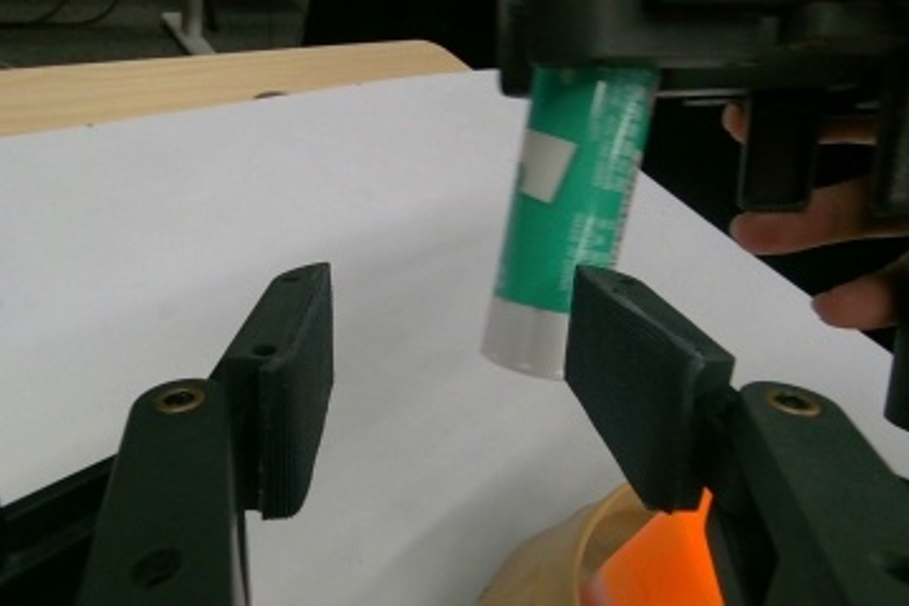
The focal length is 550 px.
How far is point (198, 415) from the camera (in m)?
0.07
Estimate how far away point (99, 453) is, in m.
0.20
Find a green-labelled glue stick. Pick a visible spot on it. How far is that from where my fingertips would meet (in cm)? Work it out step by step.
Where the fingertips would meet: pixel (462, 313), depth: about 11.2 cm
Green-labelled glue stick: pixel (589, 104), depth: about 10.9 cm
Ahead = object depth - fingertip depth = 10.9 - 11.2 = -0.3 cm
Right of the fingertips: about 2.5 cm
Down from the fingertips: about -4.2 cm
Total distance = sqrt(ahead^2 + right^2 + down^2) = sqrt((-0.3)^2 + 2.5^2 + (-4.2)^2) = 4.9 cm
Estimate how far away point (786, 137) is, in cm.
16.9
